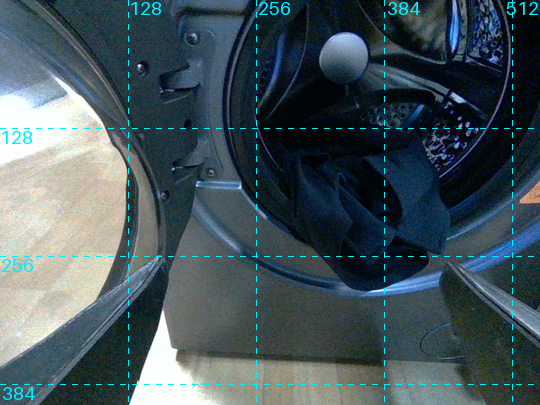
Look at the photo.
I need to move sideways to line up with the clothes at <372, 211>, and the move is 11.5 cm right.
